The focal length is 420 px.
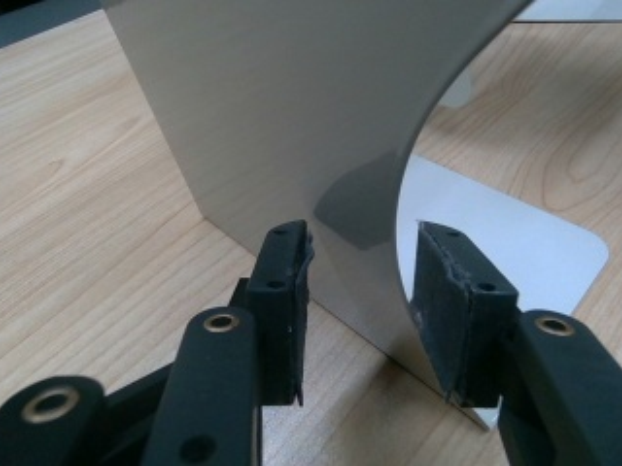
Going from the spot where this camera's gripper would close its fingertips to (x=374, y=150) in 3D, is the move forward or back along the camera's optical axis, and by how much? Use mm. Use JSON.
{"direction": "back", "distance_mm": 39}

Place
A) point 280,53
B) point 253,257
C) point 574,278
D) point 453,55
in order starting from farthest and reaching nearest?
1. point 253,257
2. point 574,278
3. point 280,53
4. point 453,55

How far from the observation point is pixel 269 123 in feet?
0.30

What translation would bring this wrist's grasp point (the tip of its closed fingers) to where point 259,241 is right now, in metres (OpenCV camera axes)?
(-0.031, 0.001, 0.041)

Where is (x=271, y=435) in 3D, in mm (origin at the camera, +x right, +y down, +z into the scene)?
(-11, 57, 118)

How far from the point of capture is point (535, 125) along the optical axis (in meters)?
0.20

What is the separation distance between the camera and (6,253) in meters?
0.19

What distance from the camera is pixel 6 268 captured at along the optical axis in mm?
182

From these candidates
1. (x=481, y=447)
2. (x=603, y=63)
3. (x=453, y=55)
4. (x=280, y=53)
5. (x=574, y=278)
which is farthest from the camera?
(x=603, y=63)

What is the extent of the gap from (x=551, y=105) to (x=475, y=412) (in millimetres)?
165

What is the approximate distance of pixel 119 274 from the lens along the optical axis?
0.17 m

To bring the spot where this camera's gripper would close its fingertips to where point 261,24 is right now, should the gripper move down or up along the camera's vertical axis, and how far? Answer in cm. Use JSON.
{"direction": "up", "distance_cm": 3.9}

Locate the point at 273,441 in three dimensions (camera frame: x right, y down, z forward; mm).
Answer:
(-11, 58, 117)

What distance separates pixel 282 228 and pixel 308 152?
20 millimetres

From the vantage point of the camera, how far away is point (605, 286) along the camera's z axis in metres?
0.13

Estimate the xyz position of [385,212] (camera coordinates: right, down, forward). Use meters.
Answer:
(0.014, -0.004, 0.077)

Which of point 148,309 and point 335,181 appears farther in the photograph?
point 148,309

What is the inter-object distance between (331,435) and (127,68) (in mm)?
300

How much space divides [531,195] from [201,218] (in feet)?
0.45

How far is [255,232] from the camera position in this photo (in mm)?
149

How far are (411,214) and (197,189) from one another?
3.42 inches

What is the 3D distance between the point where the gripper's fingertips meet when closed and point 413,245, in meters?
0.05

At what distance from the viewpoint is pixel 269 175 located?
106 mm

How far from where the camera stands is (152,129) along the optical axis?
0.25 meters

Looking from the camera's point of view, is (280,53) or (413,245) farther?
(413,245)

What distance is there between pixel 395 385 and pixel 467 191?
89 millimetres

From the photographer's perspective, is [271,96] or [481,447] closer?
[271,96]
